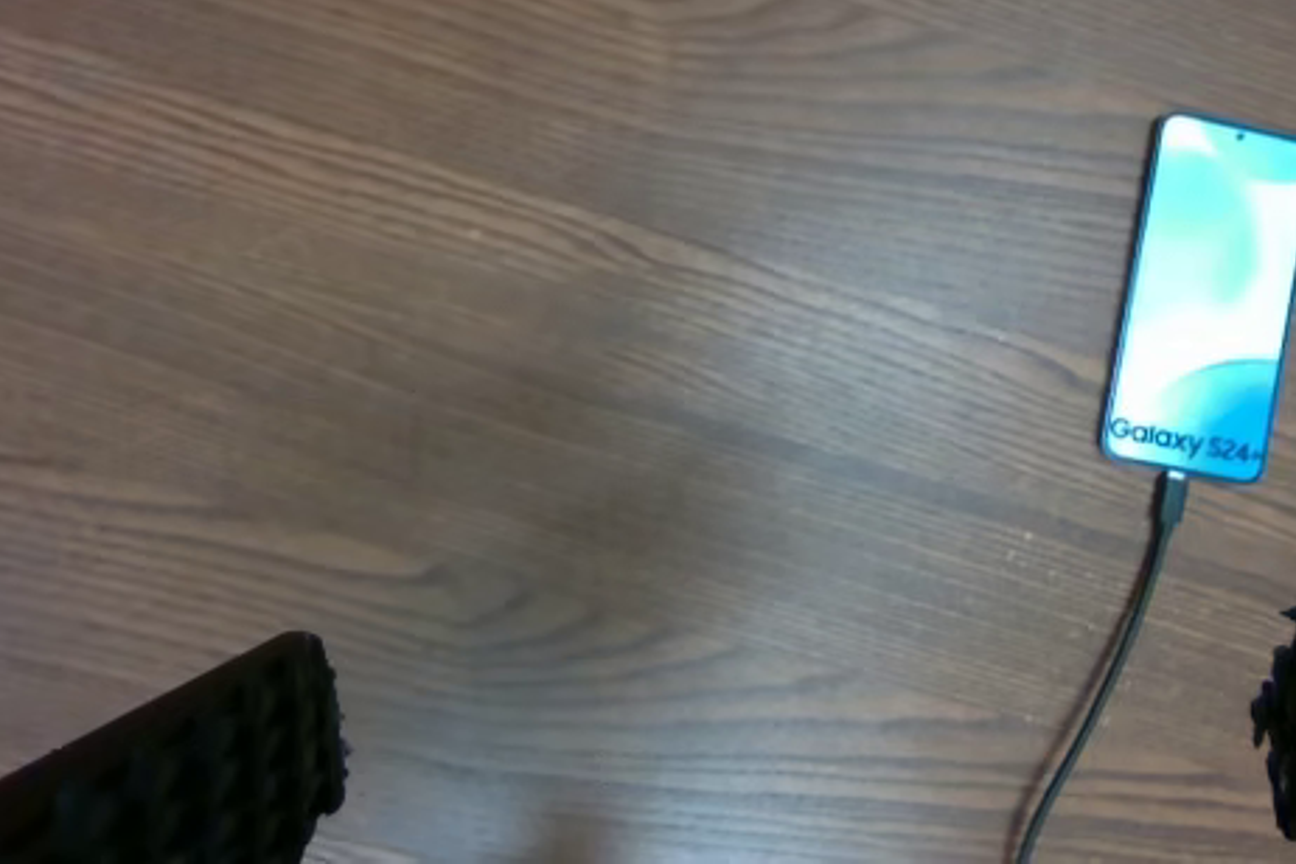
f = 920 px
In camera coordinates, the phone at (x=1232, y=172) has a depth of 40.4 centimetres.
The longest side of the phone at (x=1232, y=172) is approximately 15.6 centimetres.
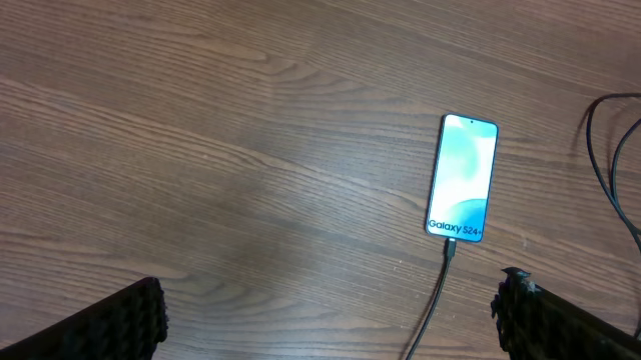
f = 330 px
In camera coordinates, the phone at (x=457, y=211) has a depth of 41.1 centimetres.
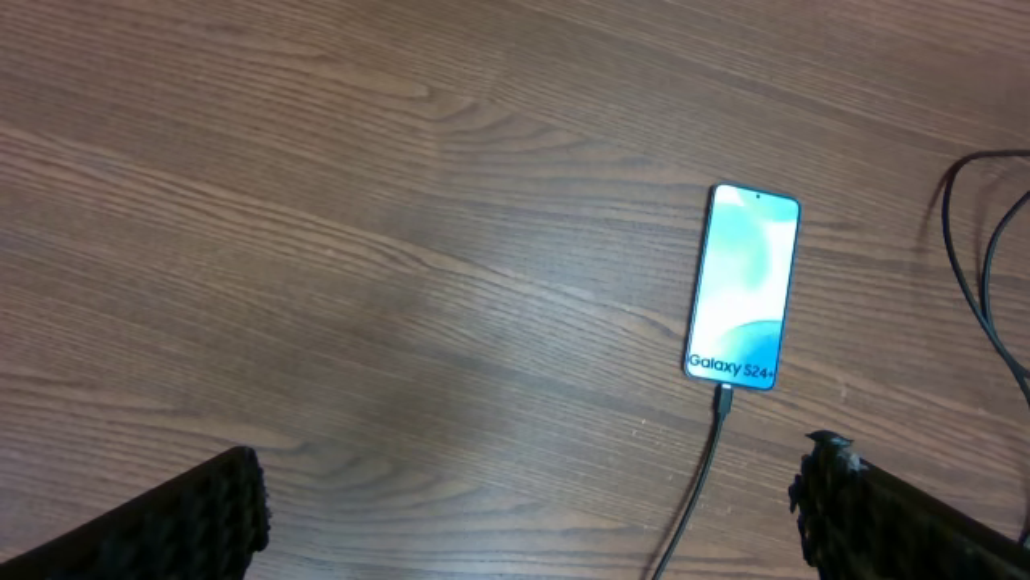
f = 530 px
In camera coordinates, the phone at (x=742, y=290) has a depth of 41.4 centimetres.
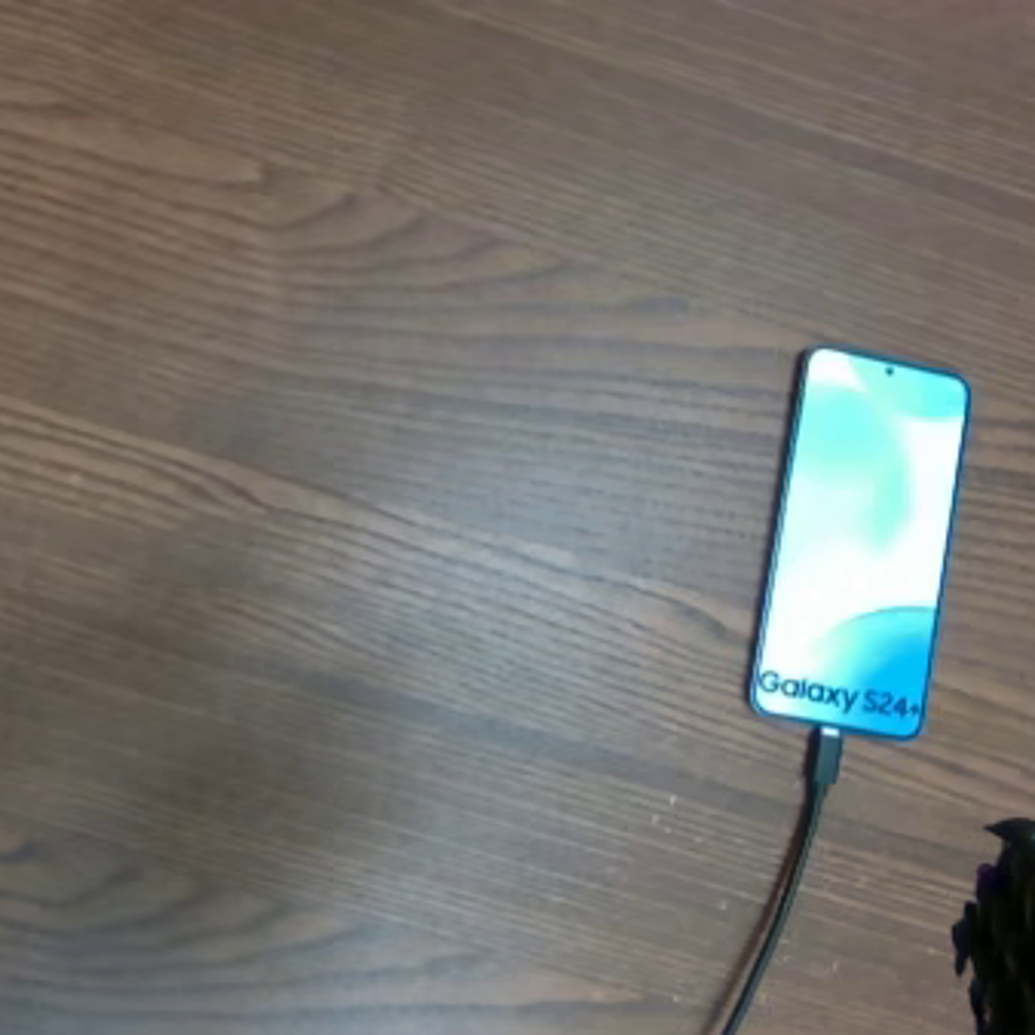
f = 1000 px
In camera coordinates, the phone at (x=849, y=617) has a depth of 41.2 centimetres.
